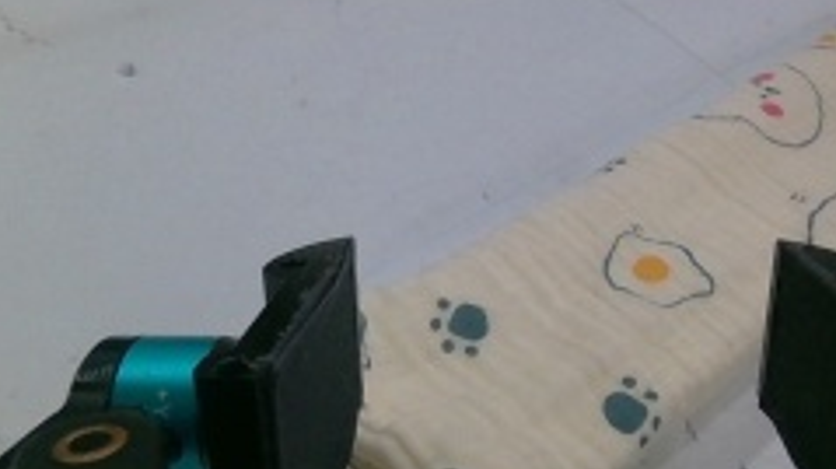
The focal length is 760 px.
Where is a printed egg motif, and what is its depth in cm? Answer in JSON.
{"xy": [652, 267], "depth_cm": 20.7}
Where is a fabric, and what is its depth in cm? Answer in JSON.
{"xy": [575, 337], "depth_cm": 18.8}
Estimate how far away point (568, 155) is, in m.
0.266
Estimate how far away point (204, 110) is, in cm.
25.0
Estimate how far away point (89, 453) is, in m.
0.065
